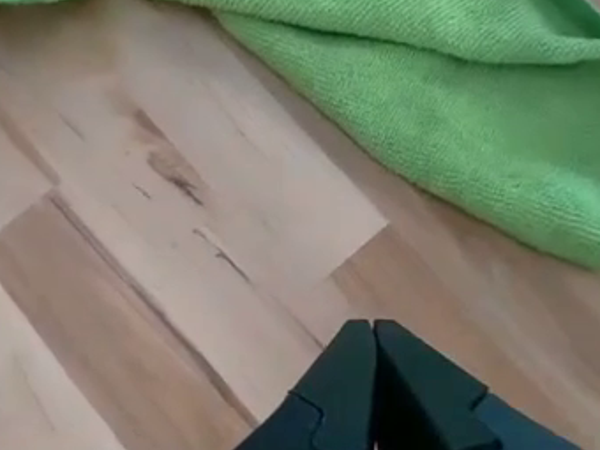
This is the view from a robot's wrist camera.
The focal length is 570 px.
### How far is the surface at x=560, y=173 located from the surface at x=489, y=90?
45 millimetres

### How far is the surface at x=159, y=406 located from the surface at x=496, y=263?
141 millimetres

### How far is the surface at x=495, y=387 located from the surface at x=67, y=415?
162 millimetres

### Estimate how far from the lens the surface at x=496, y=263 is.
222 millimetres

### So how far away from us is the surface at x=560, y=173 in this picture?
216 millimetres

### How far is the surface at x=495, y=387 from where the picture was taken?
212 millimetres

